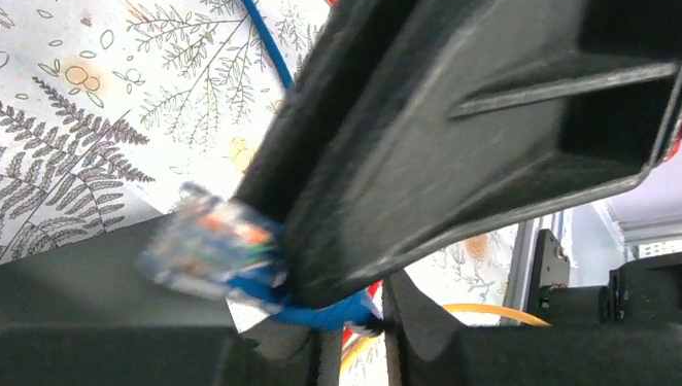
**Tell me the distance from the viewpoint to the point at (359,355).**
I'd estimate 27.7 cm.

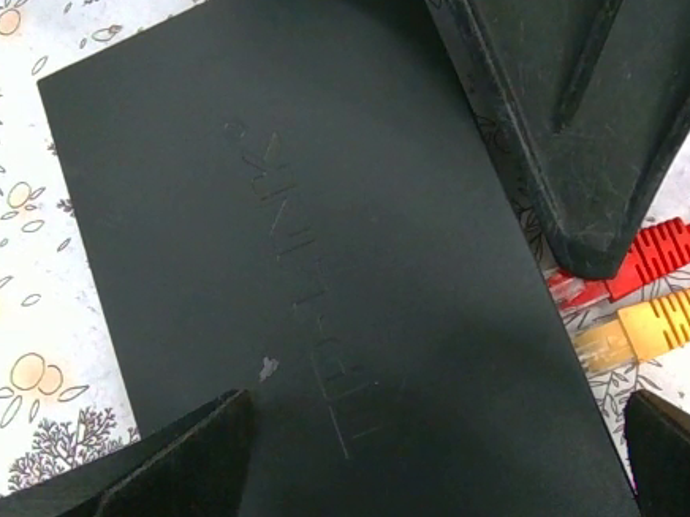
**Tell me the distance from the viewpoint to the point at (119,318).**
I'd estimate 17.3 cm.

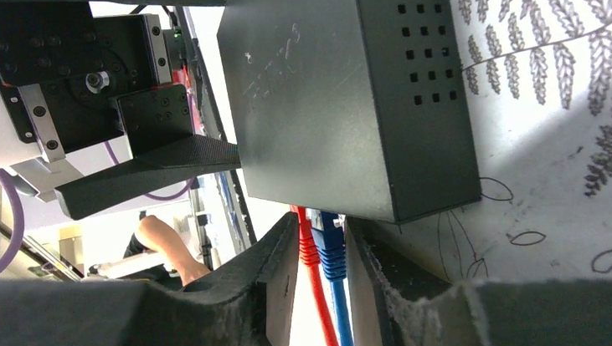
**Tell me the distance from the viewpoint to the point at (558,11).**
I'd estimate 6.0 cm.

